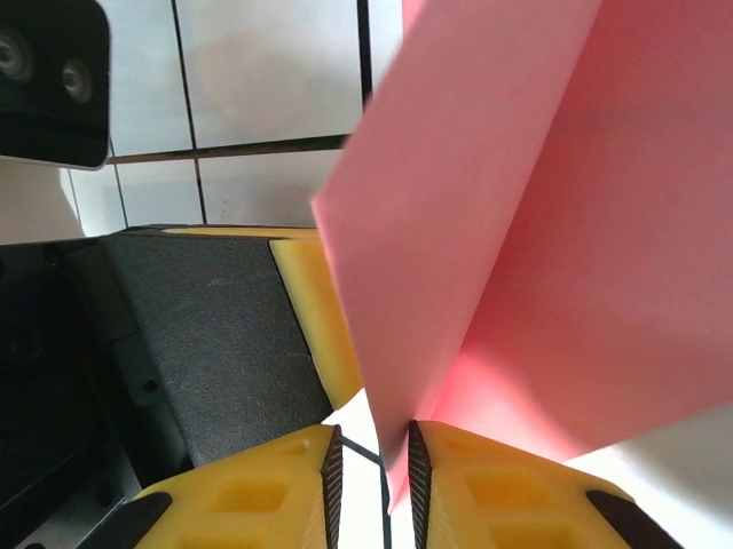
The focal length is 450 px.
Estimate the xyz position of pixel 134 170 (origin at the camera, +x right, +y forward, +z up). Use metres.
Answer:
(-0.122, 0.237, 0.057)

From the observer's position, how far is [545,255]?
9.3cm

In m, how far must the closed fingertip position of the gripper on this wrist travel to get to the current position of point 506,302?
0.04

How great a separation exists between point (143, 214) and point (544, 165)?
8.58 inches

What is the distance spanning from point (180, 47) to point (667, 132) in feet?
0.57

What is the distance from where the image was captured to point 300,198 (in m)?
0.14

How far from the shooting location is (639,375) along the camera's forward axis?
8.5 cm

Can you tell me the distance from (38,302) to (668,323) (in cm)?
11.8

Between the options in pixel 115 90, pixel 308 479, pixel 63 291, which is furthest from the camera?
pixel 115 90

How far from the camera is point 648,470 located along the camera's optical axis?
88mm

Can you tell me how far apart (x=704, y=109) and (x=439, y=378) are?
0.231 feet

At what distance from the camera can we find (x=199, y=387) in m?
0.09

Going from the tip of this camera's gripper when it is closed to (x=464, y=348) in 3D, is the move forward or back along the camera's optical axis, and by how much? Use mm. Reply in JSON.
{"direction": "forward", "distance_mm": 20}

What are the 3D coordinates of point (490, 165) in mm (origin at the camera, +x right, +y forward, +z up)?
(21, 77, 19)

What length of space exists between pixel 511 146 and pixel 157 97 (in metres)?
0.18

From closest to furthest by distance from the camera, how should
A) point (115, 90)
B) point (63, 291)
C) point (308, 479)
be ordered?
1. point (308, 479)
2. point (63, 291)
3. point (115, 90)

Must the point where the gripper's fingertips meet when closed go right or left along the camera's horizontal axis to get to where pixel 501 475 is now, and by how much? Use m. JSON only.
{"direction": "right", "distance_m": 0.019}

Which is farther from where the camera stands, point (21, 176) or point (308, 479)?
point (21, 176)

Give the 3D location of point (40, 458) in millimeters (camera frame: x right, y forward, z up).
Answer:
(-59, 82, -33)

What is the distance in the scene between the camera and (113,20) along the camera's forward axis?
212 mm

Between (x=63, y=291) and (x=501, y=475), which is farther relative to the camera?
(x=63, y=291)

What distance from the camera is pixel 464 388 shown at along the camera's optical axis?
116 millimetres

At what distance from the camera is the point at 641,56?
0.07 meters

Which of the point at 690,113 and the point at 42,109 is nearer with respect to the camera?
the point at 690,113

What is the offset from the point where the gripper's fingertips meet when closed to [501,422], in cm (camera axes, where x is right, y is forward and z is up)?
(3.1, 1.7, -0.1)

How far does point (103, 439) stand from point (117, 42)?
0.20 metres

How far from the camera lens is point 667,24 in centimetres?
7.1
